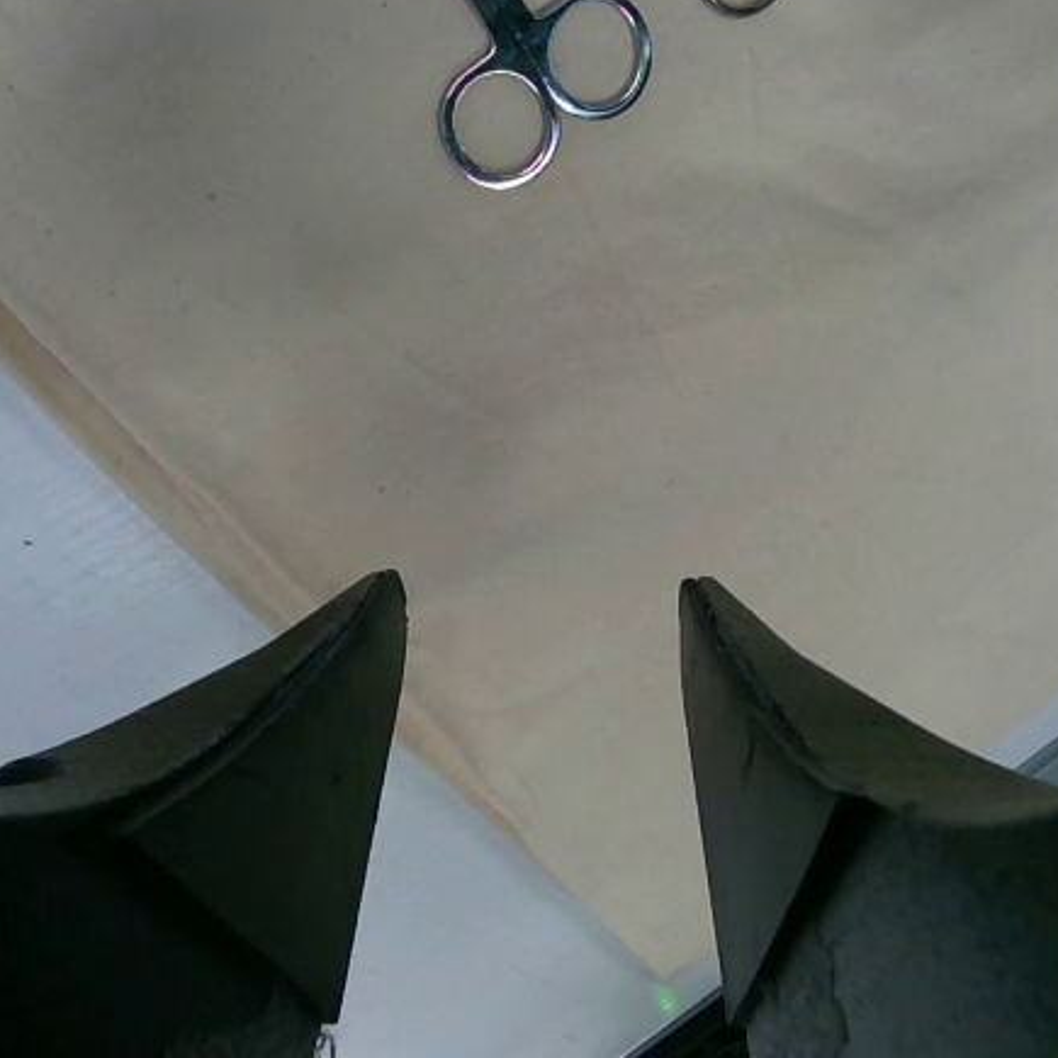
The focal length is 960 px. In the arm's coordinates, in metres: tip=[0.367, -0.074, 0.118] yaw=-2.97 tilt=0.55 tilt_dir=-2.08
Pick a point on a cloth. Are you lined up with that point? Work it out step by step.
Cloth: pixel (935, 327)
Spot straight below the gripper: (412, 383)
Offset right in the image ≈ 0.158 m
Offset up in the image ≈ -0.003 m
Image right, in the arm's axes = (cos(yaw), sin(yaw)) = (cos(-2.97), sin(-2.97)) = (-0.985, -0.171)
Image up, in the arm's axes = (-sin(yaw), cos(yaw)) = (0.171, -0.985)
Move = offset right × image right + offset up × image up = 0.158 × (-0.985, -0.171) + (-0.003) × (0.171, -0.985) = (-0.156, -0.024) m
New position = tip + move = (0.367, -0.074) + (-0.156, -0.024) = (0.211, -0.098) m
Length of the move = √((-0.156)² + (-0.024)²) = 0.158 m
Lined up (within 0.02 m)? 0.158 ≥ 0.02, so no
